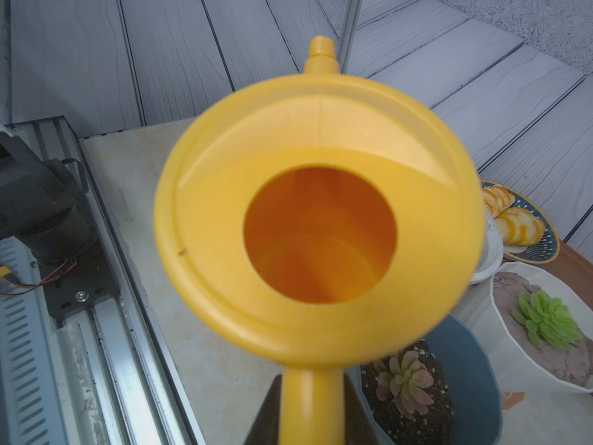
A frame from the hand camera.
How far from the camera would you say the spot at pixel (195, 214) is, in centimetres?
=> 6.8 cm.
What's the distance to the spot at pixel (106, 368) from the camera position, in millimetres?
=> 291 mm.
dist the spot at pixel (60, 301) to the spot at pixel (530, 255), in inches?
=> 29.0 in.
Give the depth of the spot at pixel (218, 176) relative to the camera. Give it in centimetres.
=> 7.2 cm.
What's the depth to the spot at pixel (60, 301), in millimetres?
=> 321 mm.
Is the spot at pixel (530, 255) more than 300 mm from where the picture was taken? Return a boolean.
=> True
